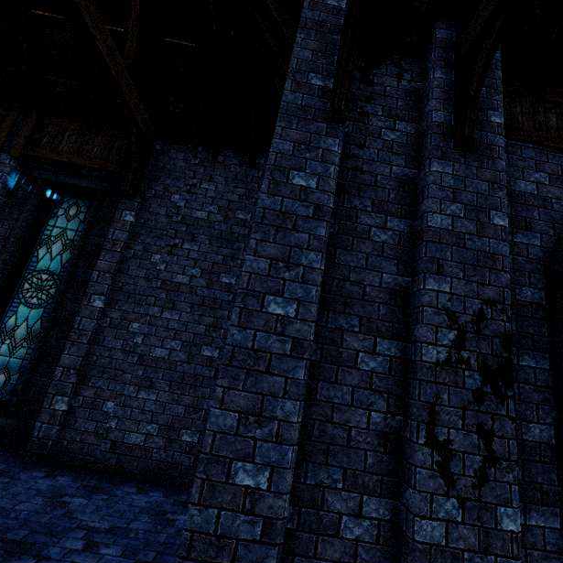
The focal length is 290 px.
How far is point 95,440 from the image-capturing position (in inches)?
213

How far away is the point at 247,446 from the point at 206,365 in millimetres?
3493

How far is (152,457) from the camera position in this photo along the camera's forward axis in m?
5.40

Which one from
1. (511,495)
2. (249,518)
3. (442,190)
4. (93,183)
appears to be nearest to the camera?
(249,518)

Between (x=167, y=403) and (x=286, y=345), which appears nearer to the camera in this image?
(x=286, y=345)

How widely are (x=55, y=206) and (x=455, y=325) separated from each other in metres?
8.48

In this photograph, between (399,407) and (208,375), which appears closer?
(399,407)

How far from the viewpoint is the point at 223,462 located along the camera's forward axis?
2.55 metres

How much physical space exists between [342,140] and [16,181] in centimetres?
758

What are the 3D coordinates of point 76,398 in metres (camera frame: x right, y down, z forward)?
(-3.84, 2.19, 5.57)

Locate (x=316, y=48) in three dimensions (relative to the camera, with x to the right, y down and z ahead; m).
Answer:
(0.47, -3.09, 3.86)

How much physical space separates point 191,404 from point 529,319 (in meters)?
5.49

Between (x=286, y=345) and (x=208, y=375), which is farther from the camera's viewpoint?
(x=208, y=375)

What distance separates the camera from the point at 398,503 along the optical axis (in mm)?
2789

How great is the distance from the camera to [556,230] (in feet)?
12.1

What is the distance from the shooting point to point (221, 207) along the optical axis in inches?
267

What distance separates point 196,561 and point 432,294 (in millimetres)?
3162

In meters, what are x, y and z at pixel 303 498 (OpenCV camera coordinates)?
(0.21, 2.03, 2.77)

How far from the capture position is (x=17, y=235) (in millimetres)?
6430

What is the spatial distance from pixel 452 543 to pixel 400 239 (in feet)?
9.61

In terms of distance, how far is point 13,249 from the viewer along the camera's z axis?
20.9 ft

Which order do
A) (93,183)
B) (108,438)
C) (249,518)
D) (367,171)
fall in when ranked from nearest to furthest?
(249,518)
(367,171)
(108,438)
(93,183)

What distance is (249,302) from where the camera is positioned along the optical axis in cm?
292
